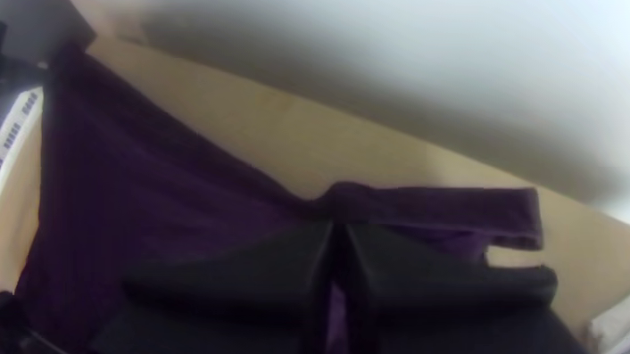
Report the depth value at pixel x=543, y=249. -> about 21.0 cm
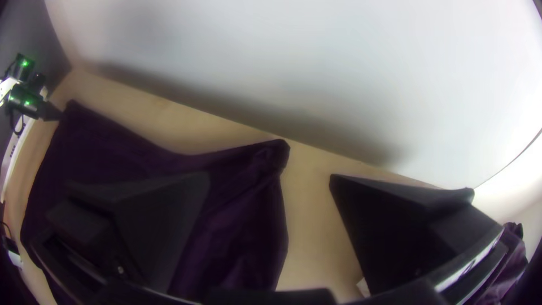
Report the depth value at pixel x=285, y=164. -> about 25.8 cm
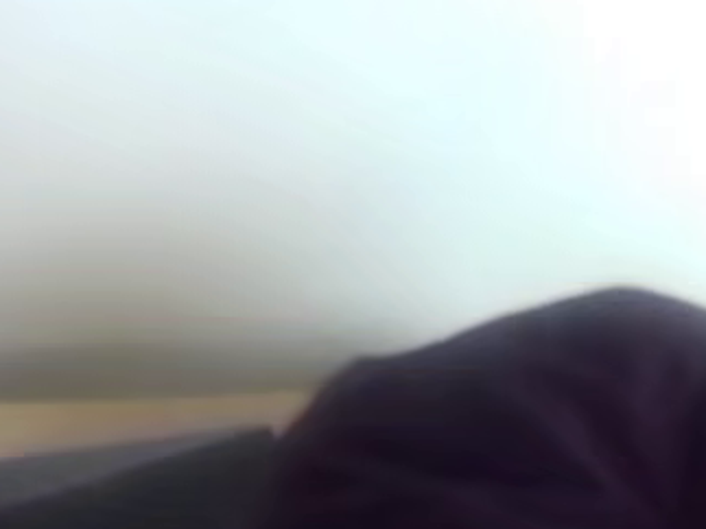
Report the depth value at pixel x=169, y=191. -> about 47.0 cm
